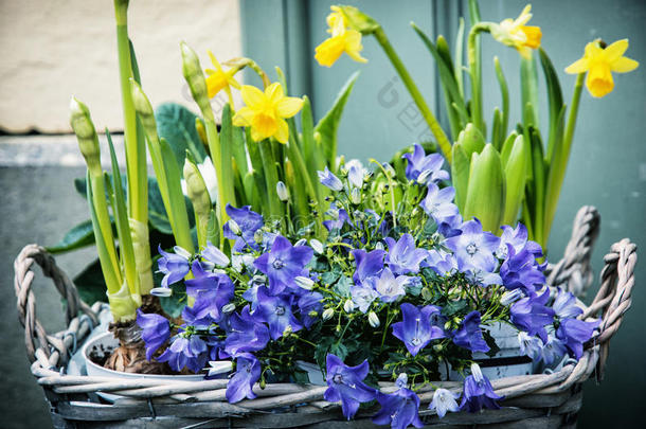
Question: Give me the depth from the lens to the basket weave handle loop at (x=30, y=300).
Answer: Roughly 0.582 meters from the viewpoint.

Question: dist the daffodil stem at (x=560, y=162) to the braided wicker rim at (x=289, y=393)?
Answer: It comes to 0.325 meters.

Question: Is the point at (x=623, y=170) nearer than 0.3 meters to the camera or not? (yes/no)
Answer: no

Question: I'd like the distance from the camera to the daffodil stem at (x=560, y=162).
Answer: Maybe 0.699 meters.

